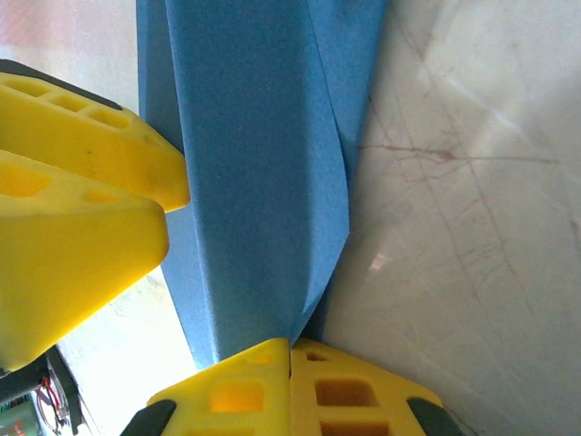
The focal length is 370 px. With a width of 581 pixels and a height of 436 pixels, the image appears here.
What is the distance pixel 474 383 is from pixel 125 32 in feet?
0.461

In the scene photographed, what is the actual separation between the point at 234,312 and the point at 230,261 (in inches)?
0.54

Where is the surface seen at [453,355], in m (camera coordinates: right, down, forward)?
(0.028, 0.024, 0.064)

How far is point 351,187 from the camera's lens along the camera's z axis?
0.072 metres

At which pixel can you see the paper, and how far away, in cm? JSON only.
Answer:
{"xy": [259, 161], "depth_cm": 8.1}

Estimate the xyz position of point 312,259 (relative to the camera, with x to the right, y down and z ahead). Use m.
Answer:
(0.005, 0.009, 0.079)

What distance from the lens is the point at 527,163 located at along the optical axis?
0.051 m

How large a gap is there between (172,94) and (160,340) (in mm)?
108

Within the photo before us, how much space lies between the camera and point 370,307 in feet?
0.246

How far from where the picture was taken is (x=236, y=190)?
86 millimetres

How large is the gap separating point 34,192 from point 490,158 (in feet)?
0.277

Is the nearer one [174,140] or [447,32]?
[447,32]

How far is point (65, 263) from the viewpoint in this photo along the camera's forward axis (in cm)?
6.9

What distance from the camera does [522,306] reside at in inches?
2.16

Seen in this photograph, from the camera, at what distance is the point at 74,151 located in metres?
0.105

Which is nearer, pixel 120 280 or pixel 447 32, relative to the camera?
pixel 447 32

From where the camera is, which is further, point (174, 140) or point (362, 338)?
point (174, 140)

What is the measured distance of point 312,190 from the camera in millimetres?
74
